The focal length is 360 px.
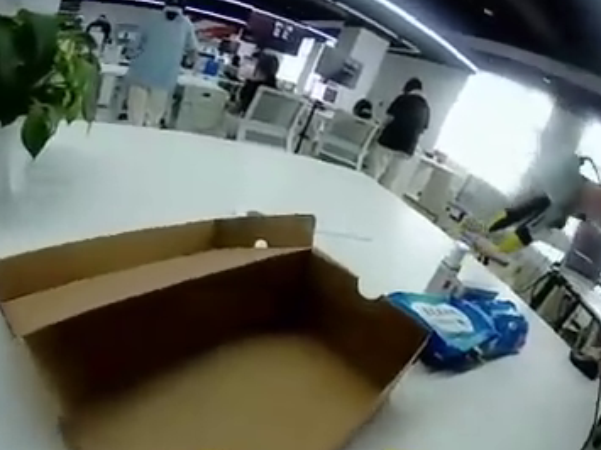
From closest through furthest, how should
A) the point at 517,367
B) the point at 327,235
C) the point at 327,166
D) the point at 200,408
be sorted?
the point at 200,408 → the point at 517,367 → the point at 327,235 → the point at 327,166

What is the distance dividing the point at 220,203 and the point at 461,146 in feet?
16.115

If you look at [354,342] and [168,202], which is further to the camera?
[168,202]

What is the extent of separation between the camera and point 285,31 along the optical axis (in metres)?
3.002

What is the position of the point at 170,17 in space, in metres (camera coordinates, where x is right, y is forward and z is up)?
(-0.951, 2.218, 1.597)

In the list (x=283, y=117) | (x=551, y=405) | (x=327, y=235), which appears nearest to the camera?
(x=551, y=405)

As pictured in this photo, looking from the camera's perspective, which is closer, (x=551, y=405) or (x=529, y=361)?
(x=551, y=405)

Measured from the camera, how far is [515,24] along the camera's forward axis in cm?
314.7

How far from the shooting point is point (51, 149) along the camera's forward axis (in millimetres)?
623

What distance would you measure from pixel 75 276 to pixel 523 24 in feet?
15.108

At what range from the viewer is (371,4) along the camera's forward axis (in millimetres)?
4293

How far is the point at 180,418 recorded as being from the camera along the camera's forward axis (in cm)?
22.9

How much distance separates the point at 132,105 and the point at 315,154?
1744 mm

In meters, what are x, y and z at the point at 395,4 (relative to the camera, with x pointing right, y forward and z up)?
(1.140, 3.821, 2.892)

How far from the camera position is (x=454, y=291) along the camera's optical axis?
1.763 feet

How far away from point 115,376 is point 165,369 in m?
0.044

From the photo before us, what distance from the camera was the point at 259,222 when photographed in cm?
43.8

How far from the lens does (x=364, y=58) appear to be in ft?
17.902

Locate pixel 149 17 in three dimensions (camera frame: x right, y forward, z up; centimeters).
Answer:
(-111.4, 220.4, 163.0)

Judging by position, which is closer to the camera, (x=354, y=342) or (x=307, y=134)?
(x=354, y=342)

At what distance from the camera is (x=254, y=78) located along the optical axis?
2725mm

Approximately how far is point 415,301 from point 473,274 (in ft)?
1.437

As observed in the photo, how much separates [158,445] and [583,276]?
128.4 cm
